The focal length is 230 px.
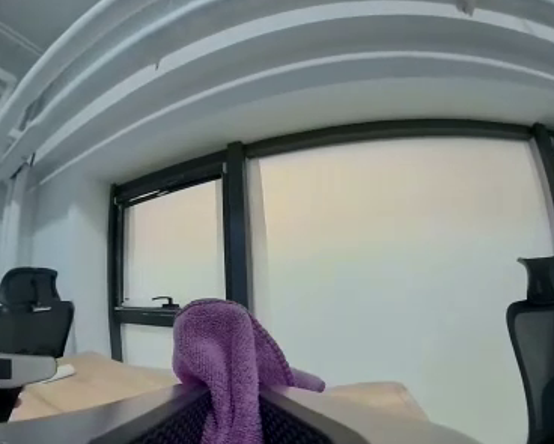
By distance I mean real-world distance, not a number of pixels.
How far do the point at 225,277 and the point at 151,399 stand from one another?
3.221ft

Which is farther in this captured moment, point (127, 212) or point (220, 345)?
point (127, 212)

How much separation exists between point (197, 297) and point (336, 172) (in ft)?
3.052

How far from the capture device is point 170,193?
48.69 inches

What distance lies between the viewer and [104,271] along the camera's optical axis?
1.129 metres

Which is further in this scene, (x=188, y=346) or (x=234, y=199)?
(x=234, y=199)

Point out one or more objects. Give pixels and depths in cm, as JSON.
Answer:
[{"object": "cloth", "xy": [226, 441], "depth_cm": 6.5}]

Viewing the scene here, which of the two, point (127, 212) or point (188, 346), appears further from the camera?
point (127, 212)

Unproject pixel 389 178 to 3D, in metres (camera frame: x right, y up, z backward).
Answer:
(0.513, 0.210, -1.039)

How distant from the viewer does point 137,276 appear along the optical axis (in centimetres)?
119.3

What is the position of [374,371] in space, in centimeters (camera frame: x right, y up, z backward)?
(44.8, -61.9, -83.9)

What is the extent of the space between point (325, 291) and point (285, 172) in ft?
1.973

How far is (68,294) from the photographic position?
904mm

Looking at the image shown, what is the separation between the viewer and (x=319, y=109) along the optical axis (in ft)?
3.195

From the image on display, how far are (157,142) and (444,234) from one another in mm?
1391

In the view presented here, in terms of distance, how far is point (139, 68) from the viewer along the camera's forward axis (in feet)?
2.550

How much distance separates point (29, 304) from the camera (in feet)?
1.910

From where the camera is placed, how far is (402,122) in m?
1.040
